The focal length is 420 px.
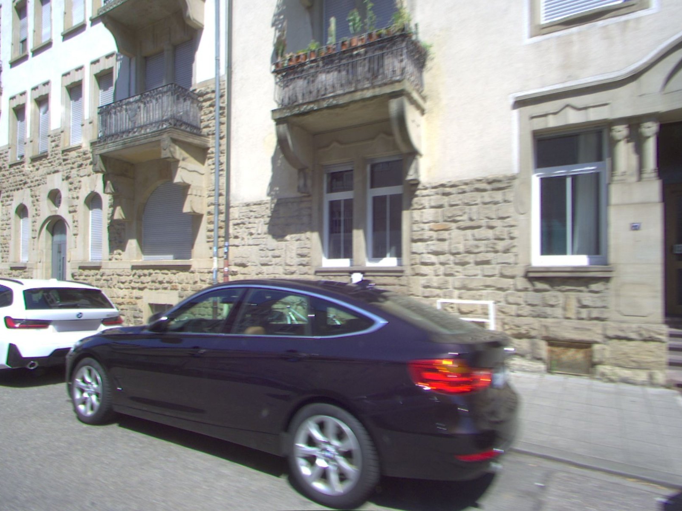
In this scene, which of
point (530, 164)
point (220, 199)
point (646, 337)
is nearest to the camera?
point (646, 337)

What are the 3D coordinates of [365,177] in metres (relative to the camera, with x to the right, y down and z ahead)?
(0.45, -1.46, 8.17)

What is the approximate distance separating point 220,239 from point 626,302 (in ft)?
25.9

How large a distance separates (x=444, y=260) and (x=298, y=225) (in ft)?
10.3

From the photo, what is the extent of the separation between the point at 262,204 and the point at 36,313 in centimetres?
475

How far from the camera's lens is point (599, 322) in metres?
6.11

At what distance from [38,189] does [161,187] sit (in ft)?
20.1

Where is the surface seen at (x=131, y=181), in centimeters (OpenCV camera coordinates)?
(-575, -196, 1132)

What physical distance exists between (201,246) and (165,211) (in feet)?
6.28

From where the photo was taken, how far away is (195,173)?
987 centimetres

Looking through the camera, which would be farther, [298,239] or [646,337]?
[298,239]

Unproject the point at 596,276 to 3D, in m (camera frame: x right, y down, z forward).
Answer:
(3.64, 0.29, 6.12)

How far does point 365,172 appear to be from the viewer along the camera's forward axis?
8185 millimetres

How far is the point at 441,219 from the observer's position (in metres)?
7.28

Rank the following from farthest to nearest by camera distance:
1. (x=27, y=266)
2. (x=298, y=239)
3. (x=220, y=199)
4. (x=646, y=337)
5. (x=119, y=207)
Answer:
(x=27, y=266), (x=119, y=207), (x=220, y=199), (x=298, y=239), (x=646, y=337)

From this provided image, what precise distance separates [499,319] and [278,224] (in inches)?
188

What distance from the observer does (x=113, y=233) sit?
11814 millimetres

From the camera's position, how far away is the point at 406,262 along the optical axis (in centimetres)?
756

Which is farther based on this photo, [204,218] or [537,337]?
[204,218]

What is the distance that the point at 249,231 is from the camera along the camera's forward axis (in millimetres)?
9346

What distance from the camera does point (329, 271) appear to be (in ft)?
27.2

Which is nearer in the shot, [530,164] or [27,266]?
[530,164]

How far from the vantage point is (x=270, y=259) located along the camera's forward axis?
9.06 metres
